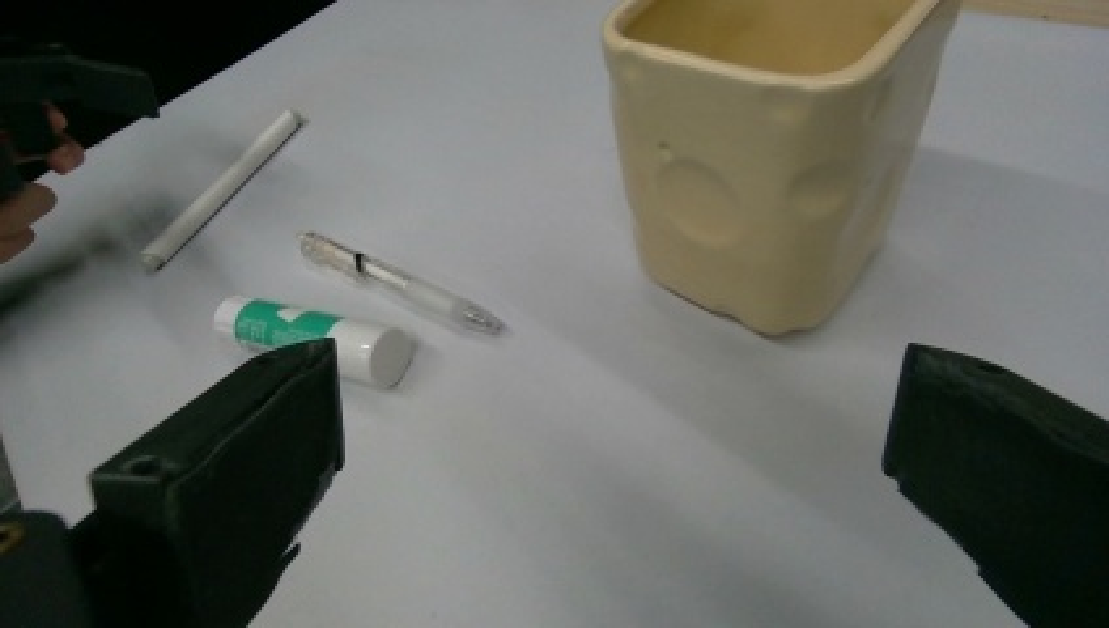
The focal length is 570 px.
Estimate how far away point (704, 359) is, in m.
0.22
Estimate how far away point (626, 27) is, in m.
0.17
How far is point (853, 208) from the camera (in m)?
0.17
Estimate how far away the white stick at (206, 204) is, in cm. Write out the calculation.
True span: about 14.5 cm
Endpoints: (145, 266), (297, 114)
Span in the image = sqrt((297 - 145)^2 + (266 - 114)^2) = 215 px
Distance = focal length * true span / span in the image = 570 * 14.5 / 215 = 38.4 cm
